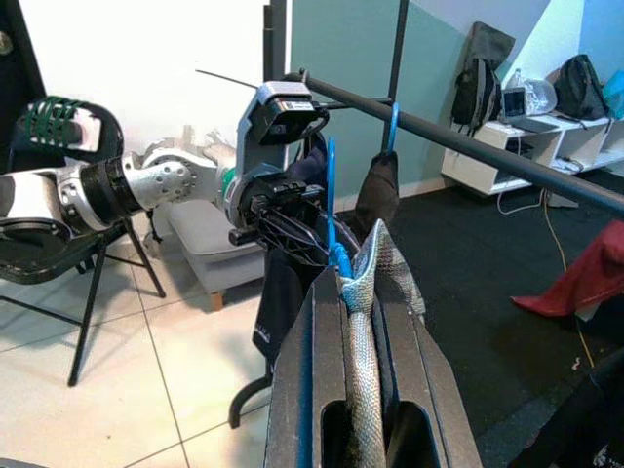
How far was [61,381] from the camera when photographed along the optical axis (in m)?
1.051

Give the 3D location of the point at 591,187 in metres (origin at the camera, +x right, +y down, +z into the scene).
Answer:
(0.243, -0.035, 0.341)

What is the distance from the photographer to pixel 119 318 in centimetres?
125.3

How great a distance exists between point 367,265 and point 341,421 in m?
0.034

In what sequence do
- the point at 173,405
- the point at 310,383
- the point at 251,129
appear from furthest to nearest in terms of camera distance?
1. the point at 173,405
2. the point at 251,129
3. the point at 310,383

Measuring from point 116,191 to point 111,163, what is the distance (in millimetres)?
27

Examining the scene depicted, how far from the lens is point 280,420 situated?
2.54 inches

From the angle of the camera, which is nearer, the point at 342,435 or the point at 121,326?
the point at 342,435

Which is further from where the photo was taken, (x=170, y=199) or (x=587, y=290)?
(x=587, y=290)

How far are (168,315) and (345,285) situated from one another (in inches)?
51.29

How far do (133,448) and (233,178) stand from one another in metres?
0.873

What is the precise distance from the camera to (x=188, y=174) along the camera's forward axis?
35.1cm

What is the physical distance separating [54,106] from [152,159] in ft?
3.161

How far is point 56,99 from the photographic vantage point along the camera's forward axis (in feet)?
3.566

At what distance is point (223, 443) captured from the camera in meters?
0.921

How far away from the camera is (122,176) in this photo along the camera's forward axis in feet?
1.100

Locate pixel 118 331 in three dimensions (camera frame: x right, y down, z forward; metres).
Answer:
(-0.596, 0.319, 1.203)

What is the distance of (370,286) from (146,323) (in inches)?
51.15

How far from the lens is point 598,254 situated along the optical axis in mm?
1024

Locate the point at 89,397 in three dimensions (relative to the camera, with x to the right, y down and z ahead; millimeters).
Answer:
(-578, 437, 1011)

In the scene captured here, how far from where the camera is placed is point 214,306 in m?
1.283

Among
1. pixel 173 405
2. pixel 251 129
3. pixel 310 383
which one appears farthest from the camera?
pixel 173 405

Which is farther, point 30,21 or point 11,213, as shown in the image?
point 30,21
